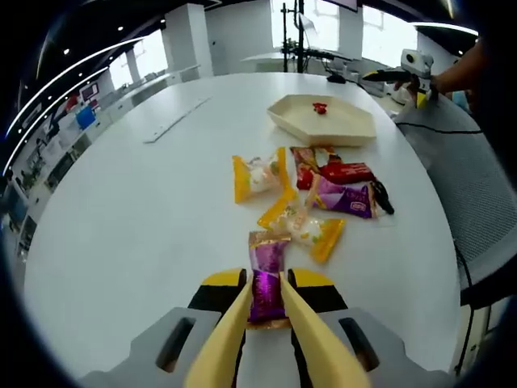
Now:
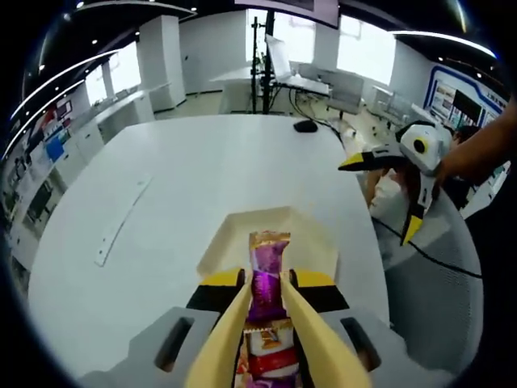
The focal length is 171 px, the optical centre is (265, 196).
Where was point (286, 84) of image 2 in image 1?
[317, 51]
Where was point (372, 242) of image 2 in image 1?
[398, 133]
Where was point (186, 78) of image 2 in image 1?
[214, 61]
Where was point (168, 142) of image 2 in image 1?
[220, 84]
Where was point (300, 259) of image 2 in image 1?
[345, 123]
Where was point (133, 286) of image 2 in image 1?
[191, 141]
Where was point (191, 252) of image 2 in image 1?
[256, 117]
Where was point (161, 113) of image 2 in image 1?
hidden
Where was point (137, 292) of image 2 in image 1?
[195, 143]
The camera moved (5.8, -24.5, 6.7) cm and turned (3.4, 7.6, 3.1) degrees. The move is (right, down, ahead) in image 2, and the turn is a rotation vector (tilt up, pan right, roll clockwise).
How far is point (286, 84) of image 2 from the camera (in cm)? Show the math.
Match in image 1: (317, 51)
Lens distortion: too large to triangulate
Depth ≈ 64.2 cm
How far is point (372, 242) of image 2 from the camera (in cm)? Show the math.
Match in image 1: (398, 133)
Lens distortion: too large to triangulate
Depth ≈ 28.6 cm
